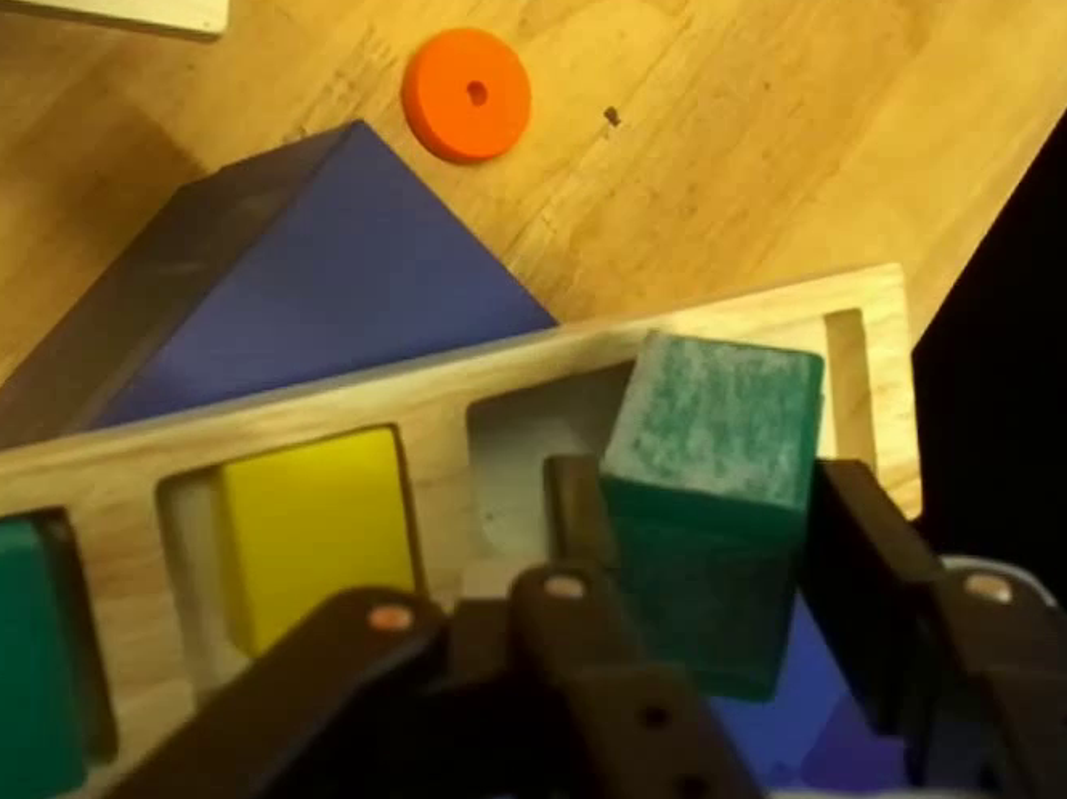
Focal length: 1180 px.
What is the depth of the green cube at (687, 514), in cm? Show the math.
Actual size ≈ 2.5 cm
Opposite edges: (604, 503), (806, 530)
Apparent size = √((806 - 604)² + (530 - 503)²) = 204 px
Depth = focal length × actual size / apparent size = 1180 × 2.5 / 204 = 14.5 cm
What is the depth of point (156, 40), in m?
0.294
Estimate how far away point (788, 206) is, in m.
0.399
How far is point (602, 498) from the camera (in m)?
0.152
